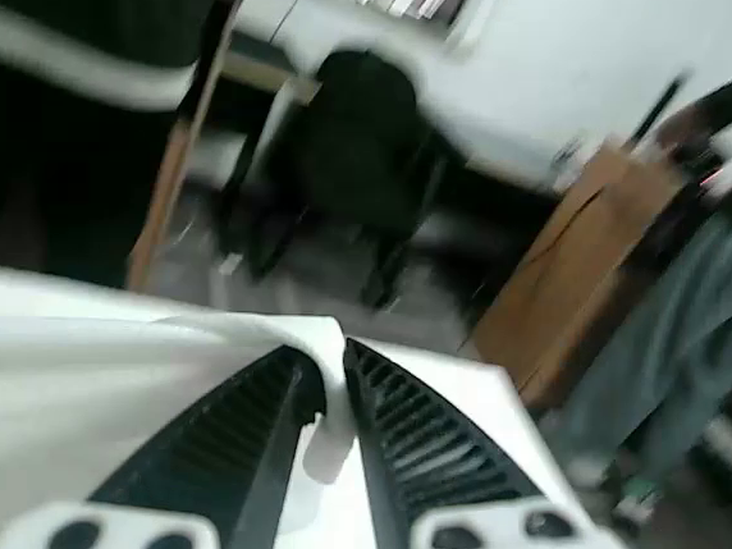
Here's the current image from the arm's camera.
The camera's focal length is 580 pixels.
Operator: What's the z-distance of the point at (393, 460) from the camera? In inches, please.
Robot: 3.7 in.
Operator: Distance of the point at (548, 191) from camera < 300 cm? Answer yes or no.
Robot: Yes.
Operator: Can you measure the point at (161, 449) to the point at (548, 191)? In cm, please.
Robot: 207.0 cm.
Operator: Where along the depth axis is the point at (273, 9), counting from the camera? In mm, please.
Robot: 1916 mm.
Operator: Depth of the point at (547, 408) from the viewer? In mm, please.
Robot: 1950 mm.
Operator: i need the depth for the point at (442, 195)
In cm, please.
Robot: 210.1 cm.
